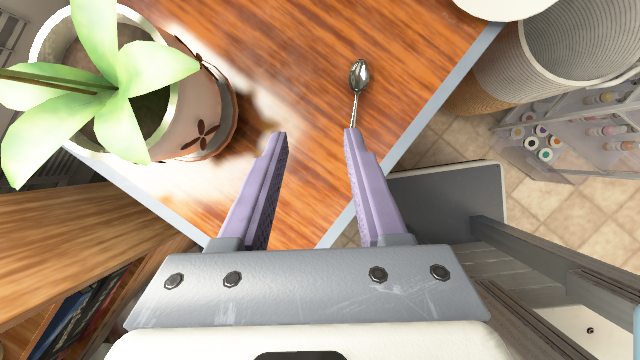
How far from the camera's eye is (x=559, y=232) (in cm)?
114.2

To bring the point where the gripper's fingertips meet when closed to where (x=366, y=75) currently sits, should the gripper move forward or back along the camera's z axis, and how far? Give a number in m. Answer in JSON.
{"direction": "forward", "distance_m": 0.152}

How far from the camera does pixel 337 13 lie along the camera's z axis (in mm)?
315

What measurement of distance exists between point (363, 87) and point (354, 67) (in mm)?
30

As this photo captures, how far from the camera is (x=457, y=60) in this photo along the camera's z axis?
316 millimetres

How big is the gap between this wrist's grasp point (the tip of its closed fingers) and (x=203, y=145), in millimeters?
174

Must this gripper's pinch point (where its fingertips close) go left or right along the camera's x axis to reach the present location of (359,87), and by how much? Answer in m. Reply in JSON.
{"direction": "right", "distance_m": 0.059}

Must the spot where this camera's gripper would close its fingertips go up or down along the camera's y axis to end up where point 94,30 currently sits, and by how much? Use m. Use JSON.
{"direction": "up", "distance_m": 0.092}

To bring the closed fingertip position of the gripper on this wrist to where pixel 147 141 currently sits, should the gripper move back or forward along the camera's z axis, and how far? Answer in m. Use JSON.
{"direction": "forward", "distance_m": 0.040}

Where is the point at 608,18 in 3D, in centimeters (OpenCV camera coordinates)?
(82.8, -46.4, 65.0)

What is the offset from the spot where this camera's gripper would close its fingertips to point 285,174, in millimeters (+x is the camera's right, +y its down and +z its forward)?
(-49, 21, 177)

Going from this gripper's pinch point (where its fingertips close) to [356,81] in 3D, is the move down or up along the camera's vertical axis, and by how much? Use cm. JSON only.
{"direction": "up", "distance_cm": 11.2}

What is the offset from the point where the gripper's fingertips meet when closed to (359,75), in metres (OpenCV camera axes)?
(0.059, -0.120, 0.156)

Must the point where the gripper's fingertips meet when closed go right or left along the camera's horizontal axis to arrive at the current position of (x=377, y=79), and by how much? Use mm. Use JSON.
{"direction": "right", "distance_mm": 85}

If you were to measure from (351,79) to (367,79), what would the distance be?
0.02 meters

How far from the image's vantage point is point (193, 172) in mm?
347

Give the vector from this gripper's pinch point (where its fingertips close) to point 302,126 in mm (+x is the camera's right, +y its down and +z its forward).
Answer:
(-23, -50, 168)

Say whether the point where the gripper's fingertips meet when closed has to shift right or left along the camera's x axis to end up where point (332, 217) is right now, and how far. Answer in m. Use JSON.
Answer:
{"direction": "right", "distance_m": 0.022}

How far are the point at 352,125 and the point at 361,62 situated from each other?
87mm

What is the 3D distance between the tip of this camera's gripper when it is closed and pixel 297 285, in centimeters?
12.3
